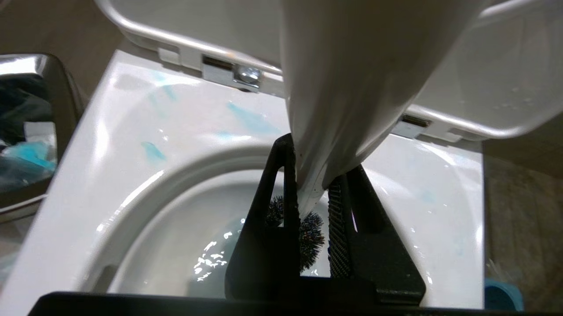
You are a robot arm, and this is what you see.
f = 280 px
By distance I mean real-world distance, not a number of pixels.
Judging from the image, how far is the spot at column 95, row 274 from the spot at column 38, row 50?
about 0.517 m

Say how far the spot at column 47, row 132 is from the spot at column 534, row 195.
about 1.158 m

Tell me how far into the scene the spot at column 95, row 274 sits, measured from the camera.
about 0.215 m

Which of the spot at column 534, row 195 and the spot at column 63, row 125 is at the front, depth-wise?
the spot at column 63, row 125

